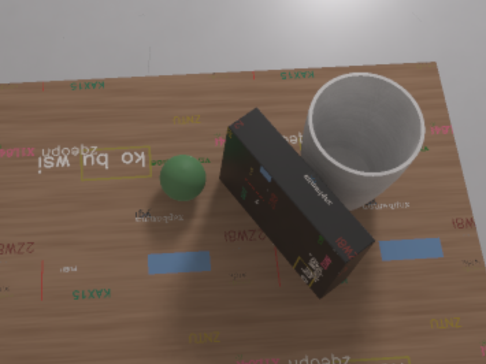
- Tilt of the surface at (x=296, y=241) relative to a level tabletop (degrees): 90 deg
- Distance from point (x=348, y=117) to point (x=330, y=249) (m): 0.15 m
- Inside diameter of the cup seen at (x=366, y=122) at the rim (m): 0.08 m
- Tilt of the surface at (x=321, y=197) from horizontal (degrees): 0 deg
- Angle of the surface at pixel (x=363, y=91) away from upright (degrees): 3 deg
